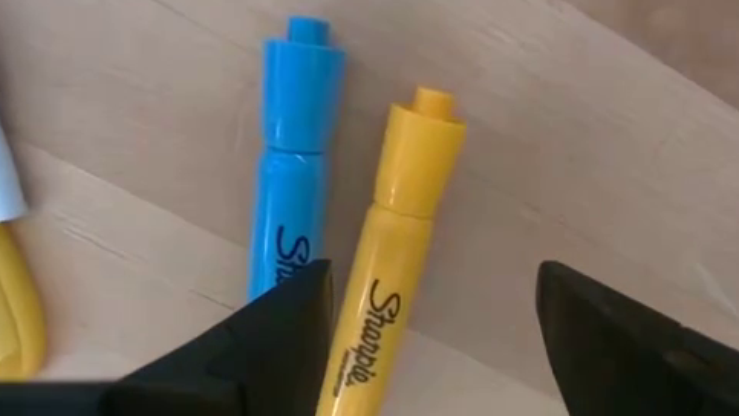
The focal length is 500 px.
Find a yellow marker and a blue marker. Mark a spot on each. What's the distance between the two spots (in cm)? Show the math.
Yellow marker: at (386, 285), depth: about 11.7 cm
Blue marker: at (292, 162), depth: about 10.9 cm
Offset across the image: about 3.5 cm
Depth offset = 11.7 - 10.9 = 0.8 cm
Straight-line distance = sqrt(offset across the image^2 + depth offset^2) = sqrt(3.5^2 + 0.8^2) = 3.6 cm
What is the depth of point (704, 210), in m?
0.128
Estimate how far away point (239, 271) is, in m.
0.133
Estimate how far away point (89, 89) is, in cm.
11.9
